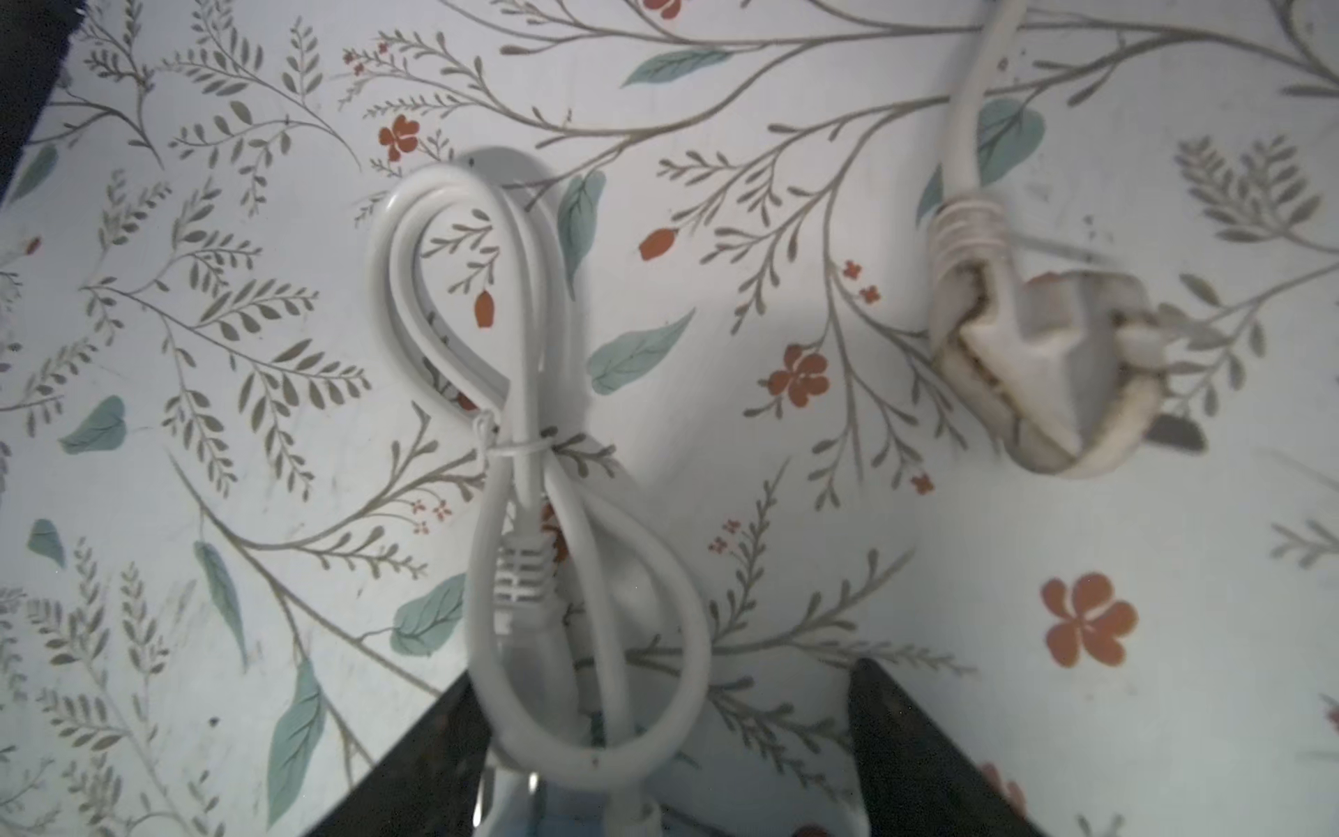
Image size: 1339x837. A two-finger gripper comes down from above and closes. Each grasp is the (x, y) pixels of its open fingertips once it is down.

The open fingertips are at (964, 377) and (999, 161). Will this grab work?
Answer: No

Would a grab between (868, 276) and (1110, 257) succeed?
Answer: Yes

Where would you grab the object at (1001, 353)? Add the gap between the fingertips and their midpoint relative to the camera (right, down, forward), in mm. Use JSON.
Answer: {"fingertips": [[997, 175], [1027, 534]], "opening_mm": 69, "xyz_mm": [68, -14, 94]}

